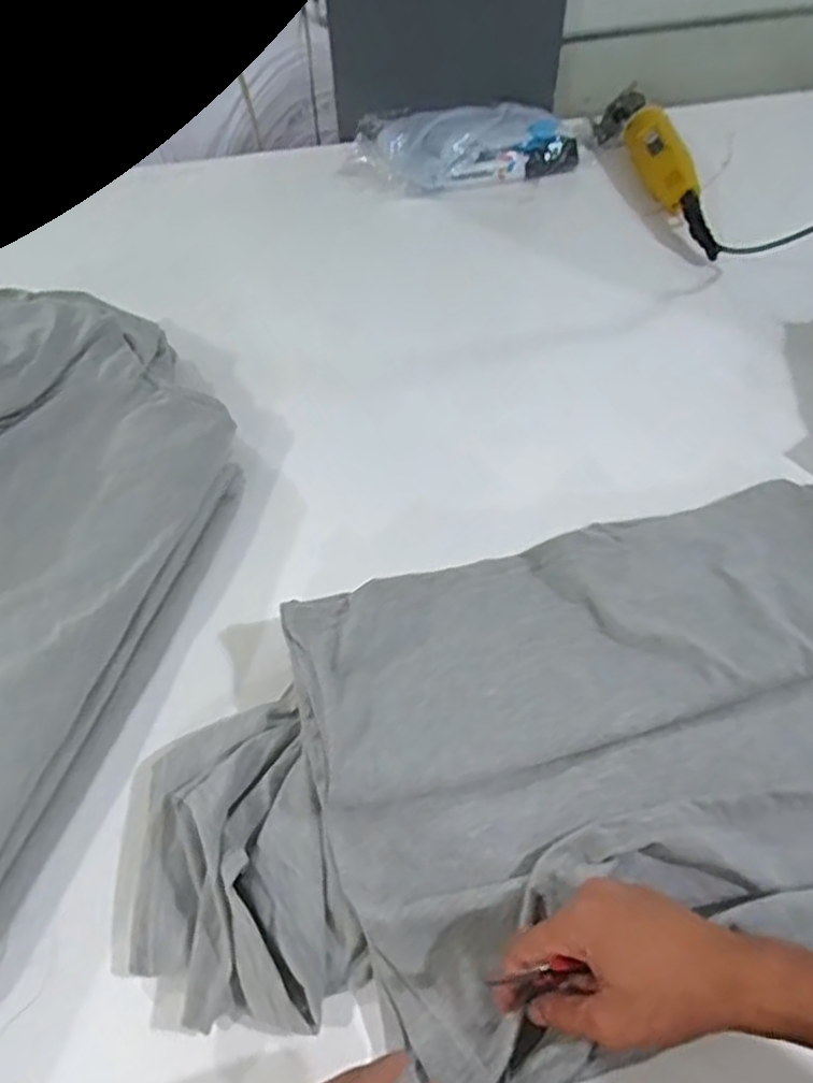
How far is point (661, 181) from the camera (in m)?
0.951
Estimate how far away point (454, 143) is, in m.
1.000
